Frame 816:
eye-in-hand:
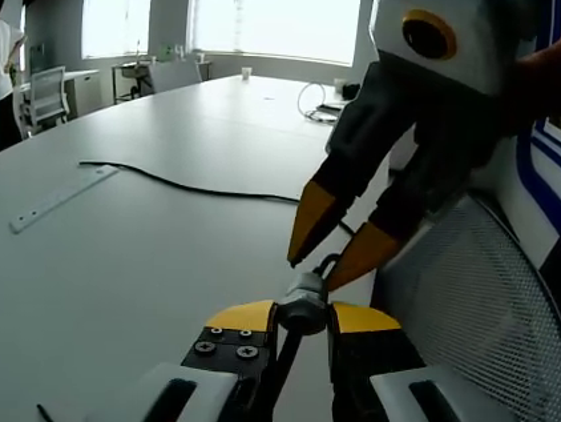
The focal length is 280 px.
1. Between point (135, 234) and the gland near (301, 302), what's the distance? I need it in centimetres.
around 38.2 cm
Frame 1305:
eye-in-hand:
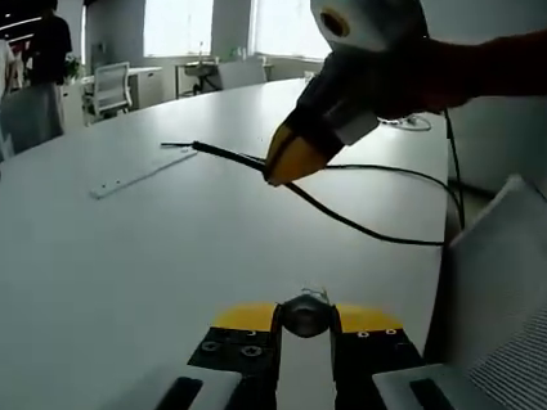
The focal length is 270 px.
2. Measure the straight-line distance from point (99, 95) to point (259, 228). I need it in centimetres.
around 325.7 cm
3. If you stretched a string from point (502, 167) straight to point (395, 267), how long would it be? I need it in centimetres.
around 230.0 cm
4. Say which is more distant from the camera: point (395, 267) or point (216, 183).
point (216, 183)
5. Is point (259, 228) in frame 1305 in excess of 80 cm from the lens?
no
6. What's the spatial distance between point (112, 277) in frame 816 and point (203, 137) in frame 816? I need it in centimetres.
around 54.8 cm
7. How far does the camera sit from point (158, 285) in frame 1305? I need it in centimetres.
around 30.9 cm
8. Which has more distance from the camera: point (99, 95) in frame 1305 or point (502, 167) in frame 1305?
point (99, 95) in frame 1305
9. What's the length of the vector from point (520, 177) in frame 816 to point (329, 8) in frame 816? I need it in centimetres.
around 210.3 cm
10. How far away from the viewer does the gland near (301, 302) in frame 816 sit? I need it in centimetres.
around 10.7 cm
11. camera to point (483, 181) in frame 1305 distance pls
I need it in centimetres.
around 188.8 cm
